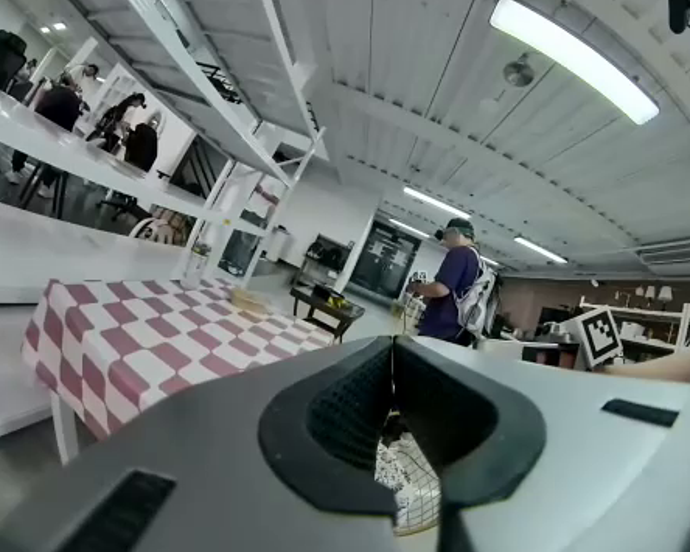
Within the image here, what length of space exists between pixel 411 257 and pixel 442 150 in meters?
2.615

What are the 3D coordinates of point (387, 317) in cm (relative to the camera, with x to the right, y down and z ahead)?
(90.3, 92.8, 511.4)

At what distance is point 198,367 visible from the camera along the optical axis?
1.633ft

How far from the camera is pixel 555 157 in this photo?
166.9 centimetres

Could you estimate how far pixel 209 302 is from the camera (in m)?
0.835

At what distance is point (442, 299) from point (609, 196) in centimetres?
272.4

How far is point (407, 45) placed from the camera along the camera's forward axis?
1348mm

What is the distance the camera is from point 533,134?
156.4 cm

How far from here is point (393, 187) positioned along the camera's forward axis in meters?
4.545

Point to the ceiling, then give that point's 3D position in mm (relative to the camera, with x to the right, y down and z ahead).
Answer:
[409, 19], at (398, -1928, 1088)

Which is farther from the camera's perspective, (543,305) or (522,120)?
(543,305)

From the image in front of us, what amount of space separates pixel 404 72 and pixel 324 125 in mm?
1618

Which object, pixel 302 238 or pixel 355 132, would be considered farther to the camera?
pixel 302 238

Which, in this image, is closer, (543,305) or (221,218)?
(221,218)

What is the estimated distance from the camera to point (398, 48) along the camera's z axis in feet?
4.666

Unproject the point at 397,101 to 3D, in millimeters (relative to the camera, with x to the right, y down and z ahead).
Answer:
(528, -1959, 2149)

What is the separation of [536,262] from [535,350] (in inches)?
211.30

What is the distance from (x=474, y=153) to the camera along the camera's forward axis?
2140 mm
